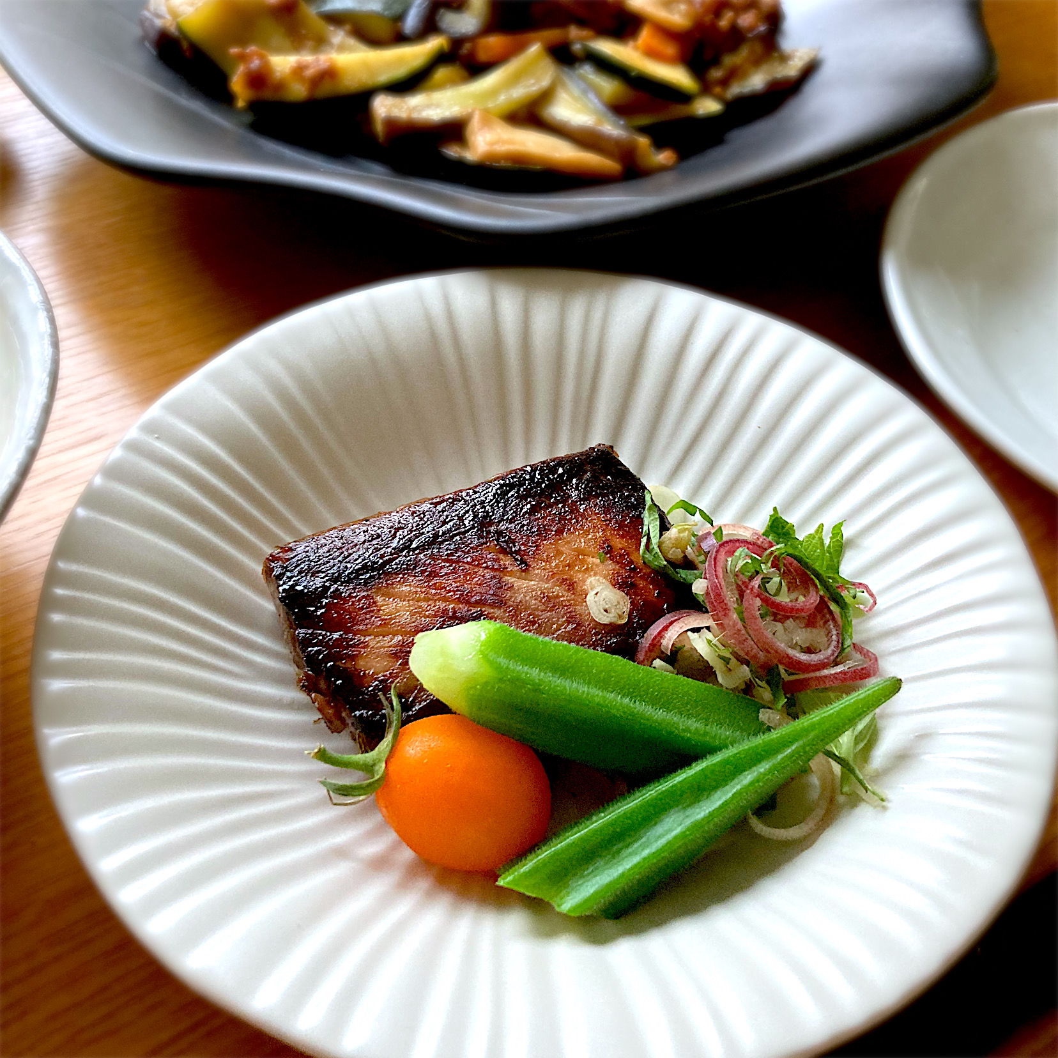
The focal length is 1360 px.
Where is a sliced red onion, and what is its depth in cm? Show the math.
Position in the image: (730, 600)
Endpoints: (720, 541), (758, 667)
Apparent size = sqrt((758 - 720)^2 + (667 - 541)^2) = 132 px
Physical size ≈ 2.5 cm
Distance from the camera = focal length * physical size / apparent size = 1360 * 2.5 / 132 = 25.8 cm
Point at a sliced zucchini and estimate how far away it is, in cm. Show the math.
Position in the image: (327, 72)
Endpoints: (230, 85), (448, 49)
Apparent size = sqrt((448 - 230)^2 + (85 - 49)^2) = 221 px
Physical size ≈ 5.7 cm
Distance from the camera = focal length * physical size / apparent size = 1360 * 5.7 / 221 = 35.1 cm
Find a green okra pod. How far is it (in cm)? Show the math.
Position in the image: (675, 817)
Endpoints: (526, 893), (897, 687)
Apparent size = sqrt((897 - 526)^2 + (893 - 687)^2) = 424 px
Physical size ≈ 7.7 cm
Distance from the camera = focal length * physical size / apparent size = 1360 * 7.7 / 424 = 24.7 cm
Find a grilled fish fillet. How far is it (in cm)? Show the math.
Position in the image: (464, 579)
Endpoints: (289, 639), (641, 519)
Apparent size = sqrt((641 - 289)^2 + (639 - 519)^2) = 372 px
Physical size ≈ 7.4 cm
Distance from the camera = focal length * physical size / apparent size = 1360 * 7.4 / 372 = 27.1 cm
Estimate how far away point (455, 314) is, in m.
0.310
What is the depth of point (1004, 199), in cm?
37.5
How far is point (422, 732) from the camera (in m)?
0.249
